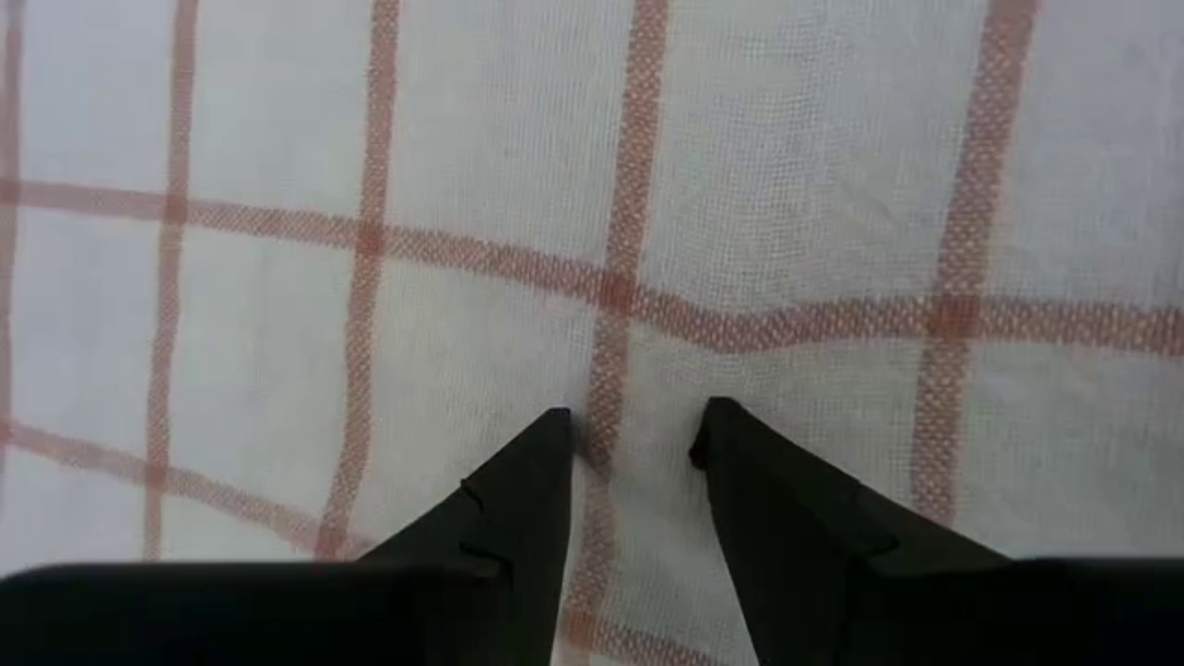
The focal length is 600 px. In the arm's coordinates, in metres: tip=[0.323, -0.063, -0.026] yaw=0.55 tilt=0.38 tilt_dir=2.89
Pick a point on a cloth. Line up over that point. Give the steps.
Cloth: at (396, 221)
Spot straight below the gripper: (645, 436)
Offset right in the picture ≈ -0.046 m
Offset up in the picture ≈ 0.039 m
Picture right, in the arm's axes = (cos(yaw), sin(yaw)) = (cos(0.55), sin(0.55)) = (0.853, 0.523)
Picture up, in the arm's axes = (-sin(yaw), cos(yaw)) = (-0.523, 0.853)
Move = offset right × picture right + offset up × picture up = -0.046 × (0.853, 0.523) + 0.039 × (-0.523, 0.853) = (-0.060, 0.009) m
Target = tip + move = (0.323, -0.063) + (-0.060, 0.009) = (0.263, -0.054) m
Length of the move = √((-0.060)² + 0.009²) = 0.061 m
Lined up before moving (within 0.02 m)? 0.061 ≥ 0.02, so no
